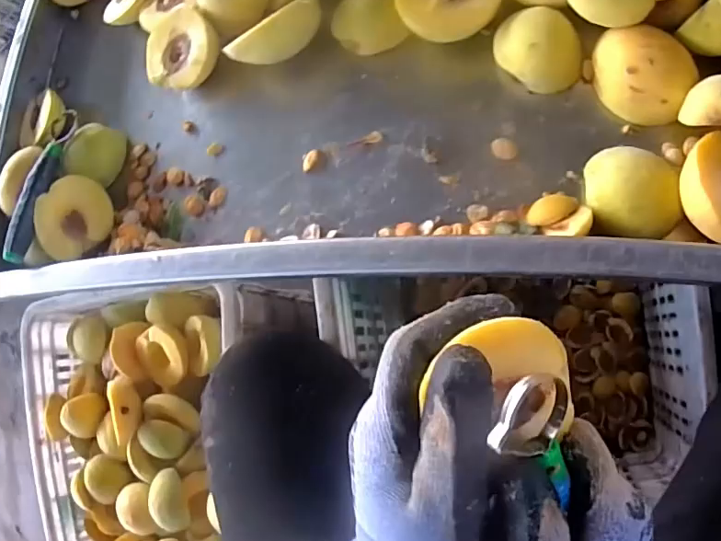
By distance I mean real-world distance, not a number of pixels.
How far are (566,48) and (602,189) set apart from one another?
10.5 centimetres

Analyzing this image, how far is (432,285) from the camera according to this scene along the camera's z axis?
75.9 cm

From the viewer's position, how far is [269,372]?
17.76 inches

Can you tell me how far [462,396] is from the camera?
7.79 inches

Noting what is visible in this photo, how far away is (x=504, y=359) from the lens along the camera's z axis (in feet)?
0.686

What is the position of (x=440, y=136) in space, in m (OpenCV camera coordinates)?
(0.053, -0.094, 0.384)

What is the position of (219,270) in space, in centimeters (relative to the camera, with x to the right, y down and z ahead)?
(-9.2, -0.2, 36.3)

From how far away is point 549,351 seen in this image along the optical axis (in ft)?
0.685

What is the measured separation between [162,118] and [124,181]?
62 mm

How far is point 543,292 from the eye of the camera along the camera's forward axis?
27.61 inches

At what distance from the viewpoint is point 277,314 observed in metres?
0.685

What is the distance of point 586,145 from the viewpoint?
352 millimetres

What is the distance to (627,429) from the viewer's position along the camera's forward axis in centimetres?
63.8

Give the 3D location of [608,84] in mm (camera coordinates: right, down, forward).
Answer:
(157, -131, 336)
